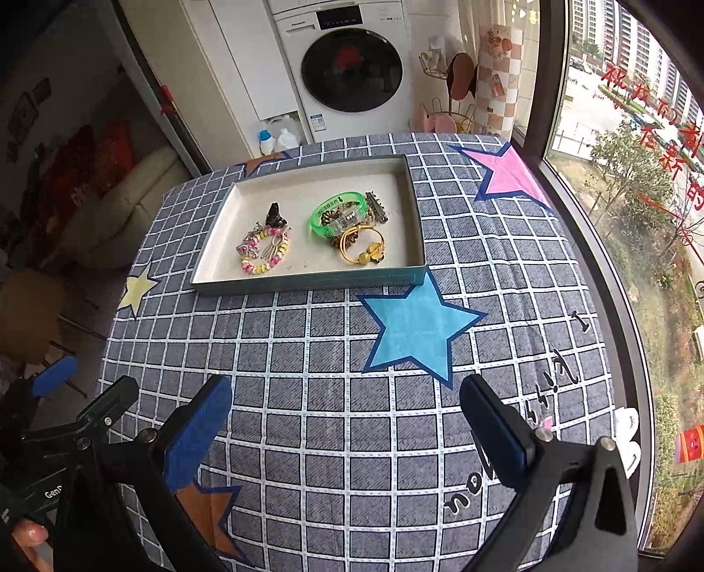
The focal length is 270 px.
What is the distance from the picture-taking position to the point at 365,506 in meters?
0.20

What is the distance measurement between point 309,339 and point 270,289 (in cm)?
8.0

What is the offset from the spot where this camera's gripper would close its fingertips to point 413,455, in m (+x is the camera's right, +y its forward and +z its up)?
(0.061, 0.084, -0.105)

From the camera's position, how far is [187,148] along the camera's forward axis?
3.379ft

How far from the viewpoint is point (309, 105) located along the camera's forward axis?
45.87 inches

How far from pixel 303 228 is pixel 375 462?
29.9cm

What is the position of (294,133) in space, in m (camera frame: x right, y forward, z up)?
(-0.285, 1.311, 0.948)

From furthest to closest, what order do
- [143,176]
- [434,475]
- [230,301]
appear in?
[143,176] → [230,301] → [434,475]

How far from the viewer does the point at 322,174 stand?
40.1 cm

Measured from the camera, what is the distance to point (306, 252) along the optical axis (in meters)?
0.34

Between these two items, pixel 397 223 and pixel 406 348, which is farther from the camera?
pixel 397 223

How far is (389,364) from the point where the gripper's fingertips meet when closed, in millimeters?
139

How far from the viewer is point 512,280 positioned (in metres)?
0.27

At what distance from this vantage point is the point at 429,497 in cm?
19.0

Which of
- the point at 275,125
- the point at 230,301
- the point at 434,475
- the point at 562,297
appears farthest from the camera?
the point at 275,125

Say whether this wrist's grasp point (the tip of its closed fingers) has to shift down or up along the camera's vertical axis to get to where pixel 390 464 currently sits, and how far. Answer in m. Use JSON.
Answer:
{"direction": "down", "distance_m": 0.114}

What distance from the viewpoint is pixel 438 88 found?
1.02m

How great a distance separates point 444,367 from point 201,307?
0.31 m

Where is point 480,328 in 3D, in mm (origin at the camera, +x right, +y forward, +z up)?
(141, 256, -29)

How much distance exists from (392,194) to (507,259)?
18.2cm

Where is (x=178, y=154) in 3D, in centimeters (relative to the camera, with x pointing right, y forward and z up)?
(-87.9, 107.8, 77.3)

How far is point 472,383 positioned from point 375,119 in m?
1.53

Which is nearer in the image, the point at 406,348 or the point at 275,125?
the point at 406,348

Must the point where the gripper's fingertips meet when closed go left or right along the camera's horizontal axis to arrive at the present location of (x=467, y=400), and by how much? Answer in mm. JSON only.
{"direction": "right", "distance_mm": 49}

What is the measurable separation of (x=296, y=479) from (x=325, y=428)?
62 mm

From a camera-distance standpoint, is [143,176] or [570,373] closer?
[570,373]

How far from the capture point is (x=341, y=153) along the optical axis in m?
0.44
